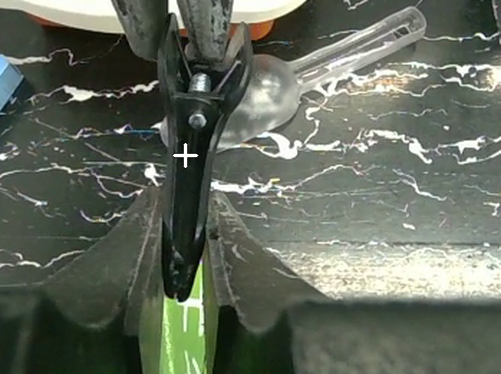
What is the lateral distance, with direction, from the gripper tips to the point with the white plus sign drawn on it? 0.001 metres right
